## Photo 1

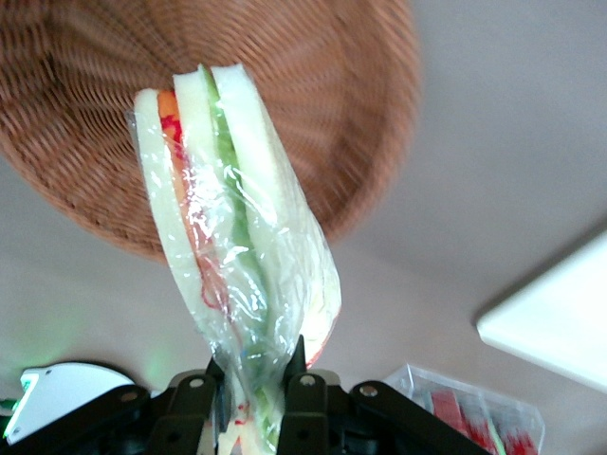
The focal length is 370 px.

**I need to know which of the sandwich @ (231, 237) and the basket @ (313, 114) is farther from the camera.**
the basket

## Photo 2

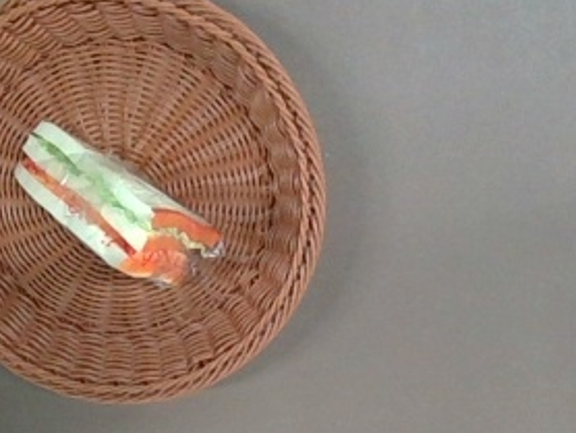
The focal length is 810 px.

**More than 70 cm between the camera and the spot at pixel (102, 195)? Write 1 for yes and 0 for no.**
0

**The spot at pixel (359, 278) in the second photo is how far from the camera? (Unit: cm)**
61.9 cm

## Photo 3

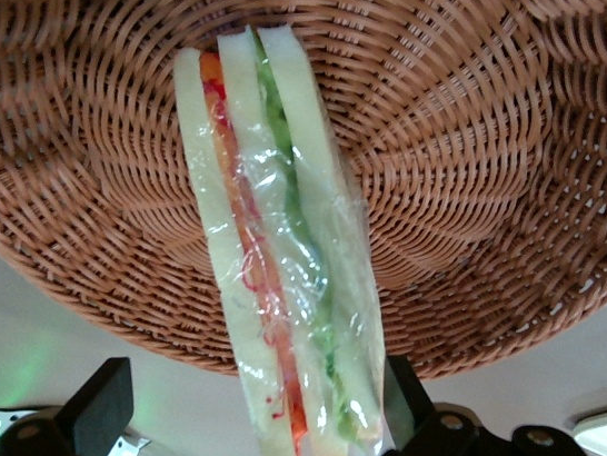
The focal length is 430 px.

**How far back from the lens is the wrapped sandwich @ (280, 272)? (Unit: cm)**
13.8 cm

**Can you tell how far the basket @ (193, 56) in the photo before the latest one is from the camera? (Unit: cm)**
57.7 cm

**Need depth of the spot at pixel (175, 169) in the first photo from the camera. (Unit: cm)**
12.1 cm

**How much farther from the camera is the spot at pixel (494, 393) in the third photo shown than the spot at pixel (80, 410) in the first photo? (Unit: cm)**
29.5 cm

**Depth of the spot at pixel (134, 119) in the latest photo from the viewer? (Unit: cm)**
19.0 cm

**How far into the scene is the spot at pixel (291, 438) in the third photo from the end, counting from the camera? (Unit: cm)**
8.3 cm

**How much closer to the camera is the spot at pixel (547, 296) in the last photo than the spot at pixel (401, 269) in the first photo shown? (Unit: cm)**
20.3 cm

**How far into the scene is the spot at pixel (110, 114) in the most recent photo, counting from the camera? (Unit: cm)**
19.2 cm

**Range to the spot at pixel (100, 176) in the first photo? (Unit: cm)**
30.5 cm

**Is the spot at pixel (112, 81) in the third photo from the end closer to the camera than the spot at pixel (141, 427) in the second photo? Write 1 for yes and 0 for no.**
1

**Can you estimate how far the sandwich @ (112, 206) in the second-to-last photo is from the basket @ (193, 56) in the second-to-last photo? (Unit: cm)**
13.9 cm

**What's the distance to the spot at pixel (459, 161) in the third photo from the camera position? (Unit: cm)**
20.0 cm

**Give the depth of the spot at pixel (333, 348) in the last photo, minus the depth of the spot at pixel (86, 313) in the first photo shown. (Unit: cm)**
-32.1 cm

